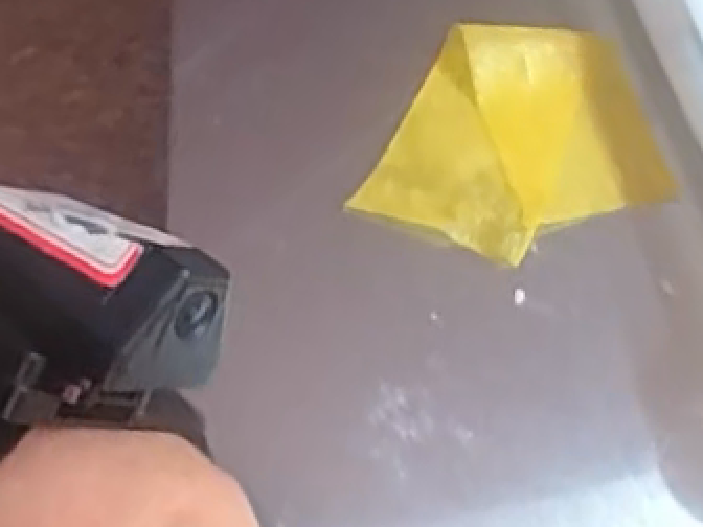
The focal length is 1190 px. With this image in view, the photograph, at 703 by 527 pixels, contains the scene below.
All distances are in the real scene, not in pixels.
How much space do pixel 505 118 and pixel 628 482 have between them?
13.6 centimetres

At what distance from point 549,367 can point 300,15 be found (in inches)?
7.24

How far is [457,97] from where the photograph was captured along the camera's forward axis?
1.406ft

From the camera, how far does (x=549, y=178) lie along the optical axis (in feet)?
1.33

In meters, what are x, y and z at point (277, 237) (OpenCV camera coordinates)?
(-0.024, -0.009, 0.393)

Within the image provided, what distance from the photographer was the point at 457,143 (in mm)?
415

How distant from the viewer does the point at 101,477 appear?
11.07 inches

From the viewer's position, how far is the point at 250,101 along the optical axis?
43.4 cm

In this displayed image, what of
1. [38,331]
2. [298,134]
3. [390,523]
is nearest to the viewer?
[38,331]

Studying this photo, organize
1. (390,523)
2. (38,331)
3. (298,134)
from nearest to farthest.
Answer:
(38,331) < (390,523) < (298,134)

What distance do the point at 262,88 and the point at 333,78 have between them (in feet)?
0.09

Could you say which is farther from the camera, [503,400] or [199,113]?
[199,113]

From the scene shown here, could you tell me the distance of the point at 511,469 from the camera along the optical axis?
355 millimetres

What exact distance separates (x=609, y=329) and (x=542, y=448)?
4.5 centimetres

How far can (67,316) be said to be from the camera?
0.883ft

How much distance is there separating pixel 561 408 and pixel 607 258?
0.191ft

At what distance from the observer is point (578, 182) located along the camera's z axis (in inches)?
15.94

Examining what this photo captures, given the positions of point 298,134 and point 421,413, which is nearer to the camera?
point 421,413

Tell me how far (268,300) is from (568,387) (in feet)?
0.32

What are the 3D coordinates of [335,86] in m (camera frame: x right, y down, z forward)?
(-0.006, -0.065, 0.440)

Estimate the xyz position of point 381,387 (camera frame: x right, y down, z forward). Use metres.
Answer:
(0.010, 0.037, 0.367)

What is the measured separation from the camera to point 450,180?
40.4 centimetres

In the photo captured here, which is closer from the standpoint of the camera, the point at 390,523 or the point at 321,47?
the point at 390,523
